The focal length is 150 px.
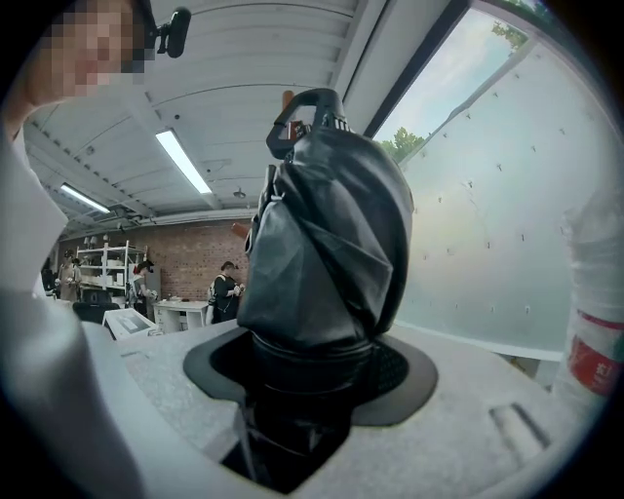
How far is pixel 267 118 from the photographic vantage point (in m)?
1.253

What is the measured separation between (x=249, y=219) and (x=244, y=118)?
2025 millimetres

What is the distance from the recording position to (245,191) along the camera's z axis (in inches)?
100.91

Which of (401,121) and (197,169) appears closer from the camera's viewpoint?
(401,121)

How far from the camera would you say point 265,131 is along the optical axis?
1.411m

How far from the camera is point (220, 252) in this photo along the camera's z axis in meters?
2.727

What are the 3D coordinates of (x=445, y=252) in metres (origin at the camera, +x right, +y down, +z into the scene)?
(0.778, 0.031, 0.672)

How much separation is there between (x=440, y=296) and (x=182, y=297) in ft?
12.726

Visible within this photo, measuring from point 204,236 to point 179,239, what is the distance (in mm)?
597

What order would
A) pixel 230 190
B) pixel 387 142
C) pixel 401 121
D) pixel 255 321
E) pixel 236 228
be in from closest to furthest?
1. pixel 255 321
2. pixel 236 228
3. pixel 401 121
4. pixel 387 142
5. pixel 230 190

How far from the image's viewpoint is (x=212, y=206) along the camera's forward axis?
8.400 ft

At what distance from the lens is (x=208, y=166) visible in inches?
68.91

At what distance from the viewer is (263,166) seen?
2004 mm

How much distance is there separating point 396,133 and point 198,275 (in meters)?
3.698

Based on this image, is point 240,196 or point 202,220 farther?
point 202,220

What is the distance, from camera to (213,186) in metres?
2.236

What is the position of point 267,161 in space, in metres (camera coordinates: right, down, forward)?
(-0.607, -1.248, 1.913)

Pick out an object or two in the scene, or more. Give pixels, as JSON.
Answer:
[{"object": "umbrella", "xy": [326, 235]}]
